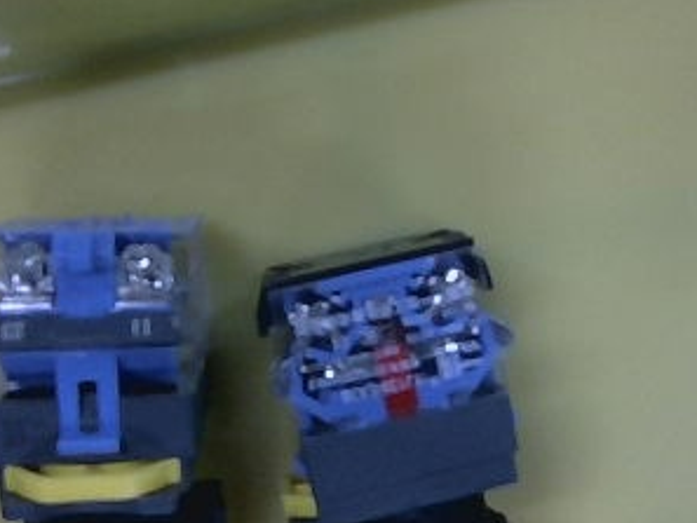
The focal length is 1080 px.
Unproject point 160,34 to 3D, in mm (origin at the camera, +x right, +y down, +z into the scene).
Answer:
(-30, -36, 178)

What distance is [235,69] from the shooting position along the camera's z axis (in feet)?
0.60

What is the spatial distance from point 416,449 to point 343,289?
0.088ft

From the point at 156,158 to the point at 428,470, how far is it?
6.9 centimetres

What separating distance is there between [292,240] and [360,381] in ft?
0.11

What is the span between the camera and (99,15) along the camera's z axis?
168 mm

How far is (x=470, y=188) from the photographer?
0.19 m

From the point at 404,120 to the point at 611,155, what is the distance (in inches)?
1.45

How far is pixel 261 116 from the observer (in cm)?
18.5

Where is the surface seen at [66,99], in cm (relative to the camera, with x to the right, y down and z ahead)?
(-4.5, -2.6, 18.3)

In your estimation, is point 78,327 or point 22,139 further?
point 22,139

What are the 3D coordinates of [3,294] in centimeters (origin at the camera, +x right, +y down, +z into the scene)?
(-4.7, 0.5, 15.5)

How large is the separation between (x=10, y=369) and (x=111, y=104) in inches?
1.97

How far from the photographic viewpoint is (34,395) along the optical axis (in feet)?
0.51

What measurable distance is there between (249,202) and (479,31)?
0.159ft

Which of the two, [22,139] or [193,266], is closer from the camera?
[193,266]

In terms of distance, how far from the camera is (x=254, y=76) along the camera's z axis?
184 millimetres

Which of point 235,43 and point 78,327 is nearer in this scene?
point 78,327

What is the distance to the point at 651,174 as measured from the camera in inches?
7.45

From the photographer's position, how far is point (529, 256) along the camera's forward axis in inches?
7.49

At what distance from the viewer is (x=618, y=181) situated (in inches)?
7.45
